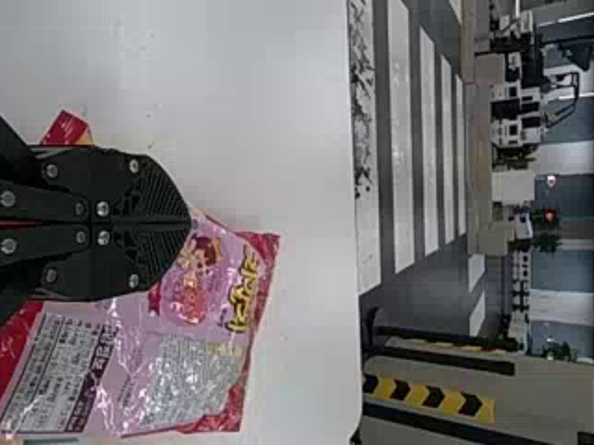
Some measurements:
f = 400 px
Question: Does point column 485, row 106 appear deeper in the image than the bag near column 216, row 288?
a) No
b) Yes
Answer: b) Yes

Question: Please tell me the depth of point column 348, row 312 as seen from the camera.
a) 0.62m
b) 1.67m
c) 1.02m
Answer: a) 0.62m

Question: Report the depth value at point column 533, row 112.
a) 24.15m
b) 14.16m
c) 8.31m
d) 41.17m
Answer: c) 8.31m

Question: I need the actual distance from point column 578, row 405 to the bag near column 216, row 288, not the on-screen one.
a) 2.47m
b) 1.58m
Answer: a) 2.47m

